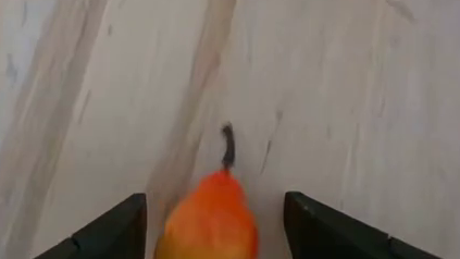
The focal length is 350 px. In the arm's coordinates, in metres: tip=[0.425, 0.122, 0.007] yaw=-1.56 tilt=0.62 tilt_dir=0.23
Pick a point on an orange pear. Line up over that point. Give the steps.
Orange pear: pixel (208, 234)
Spot straight below the gripper: (215, 207)
Error right in the image ~ -0.001 m
Error up in the image ~ -0.008 m
Image right, in the arm's axes = (cos(yaw), sin(yaw)) = (cos(-1.56), sin(-1.56)) = (0.011, -1.000)
Image up, in the arm's axes = (-sin(yaw), cos(yaw)) = (1.000, 0.011)
Move = error right * image right + error up * image up = -0.001 * (0.011, -1.000) + (-0.008) * (1.000, 0.011) = (-0.008, 0.001) m
Goal = tip + move = (0.425, 0.122) + (-0.008, 0.001) = (0.417, 0.123) m
Length of the move = sqrt((-0.008)**2 + 0.001**2) = 0.008 m
Lined up already (within 0.02 m)? 0.008 < 0.02, so yes
